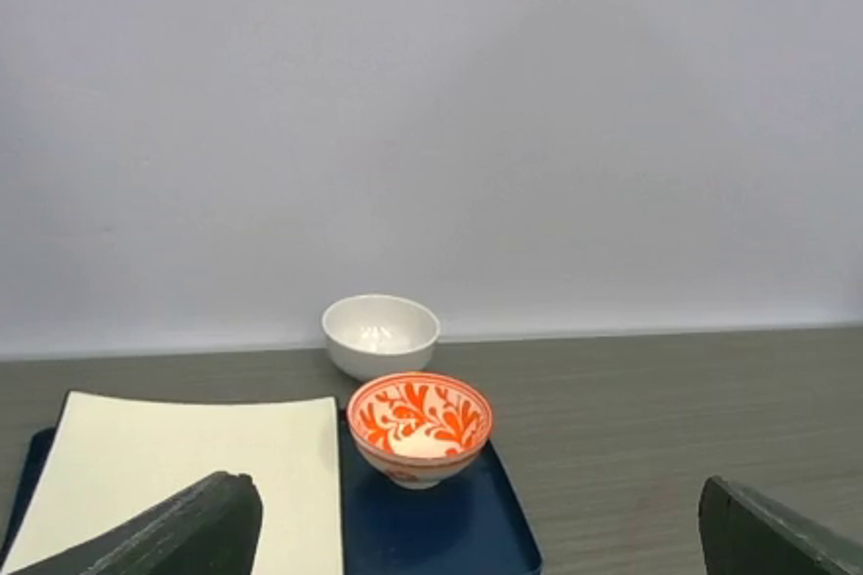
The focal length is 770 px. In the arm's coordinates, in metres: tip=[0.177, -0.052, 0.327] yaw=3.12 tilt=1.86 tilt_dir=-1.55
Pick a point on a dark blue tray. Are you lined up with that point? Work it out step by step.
Dark blue tray: at (456, 538)
Where the gripper would land if it went straight down: below the picture
Offset right in the picture ~ 0.018 m
Offset up in the picture ~ 0.303 m
Picture right, in the arm's axes = (cos(yaw), sin(yaw)) = (cos(3.12), sin(3.12)) = (-1.000, 0.022)
Picture up, in the arm's axes = (-sin(yaw), cos(yaw)) = (-0.022, -1.000)
Move = offset right * picture right + offset up * picture up = 0.018 * (-1.000, 0.022) + 0.303 * (-0.022, -1.000) = (-0.025, -0.303) m
New position = tip + move = (0.177, -0.052) + (-0.025, -0.303) = (0.152, -0.355) m
Length of the move = sqrt((-0.025)**2 + (-0.303)**2) = 0.304 m
Lined up (within 0.02 m)? 0.304 >= 0.02, so no
